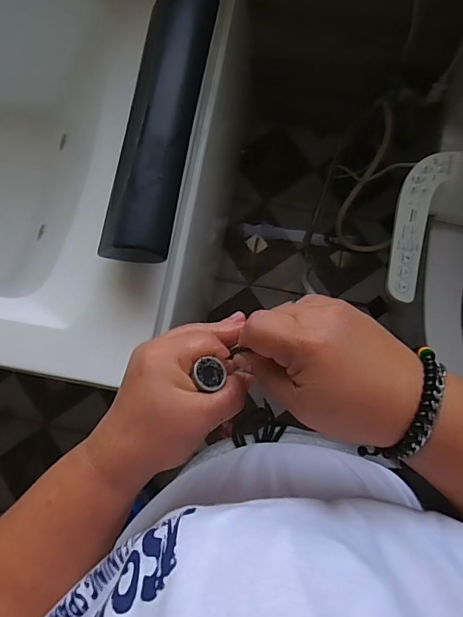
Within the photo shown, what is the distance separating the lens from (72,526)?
240mm

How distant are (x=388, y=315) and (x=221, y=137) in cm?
60.5

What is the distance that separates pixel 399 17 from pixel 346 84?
16.9 cm

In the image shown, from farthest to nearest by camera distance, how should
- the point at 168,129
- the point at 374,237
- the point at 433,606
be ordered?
1. the point at 374,237
2. the point at 168,129
3. the point at 433,606

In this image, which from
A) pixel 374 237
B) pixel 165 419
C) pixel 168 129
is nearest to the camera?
pixel 165 419

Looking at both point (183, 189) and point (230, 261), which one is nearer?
point (183, 189)

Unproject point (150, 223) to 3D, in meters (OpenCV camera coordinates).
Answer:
(-0.103, -0.109, 0.549)

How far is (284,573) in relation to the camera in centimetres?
16.0

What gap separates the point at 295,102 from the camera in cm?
110.1

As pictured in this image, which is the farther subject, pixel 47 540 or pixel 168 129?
pixel 168 129

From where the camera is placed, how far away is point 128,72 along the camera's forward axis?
0.696 metres

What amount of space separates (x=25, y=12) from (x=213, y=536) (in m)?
1.286

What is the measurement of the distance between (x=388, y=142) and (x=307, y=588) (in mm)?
973

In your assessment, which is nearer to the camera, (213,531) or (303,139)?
(213,531)

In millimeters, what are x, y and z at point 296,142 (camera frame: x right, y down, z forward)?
(174, -446, 1147)

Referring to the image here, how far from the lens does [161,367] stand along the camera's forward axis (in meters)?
0.244

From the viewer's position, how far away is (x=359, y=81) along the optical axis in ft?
3.383

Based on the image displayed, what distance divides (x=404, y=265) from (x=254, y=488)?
1.761 feet

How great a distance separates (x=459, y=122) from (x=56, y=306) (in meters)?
0.738

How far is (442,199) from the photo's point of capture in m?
0.715

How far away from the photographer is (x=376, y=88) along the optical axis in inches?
40.07

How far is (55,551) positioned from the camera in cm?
23.7

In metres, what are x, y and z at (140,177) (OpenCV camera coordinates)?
(-0.115, -0.165, 0.543)
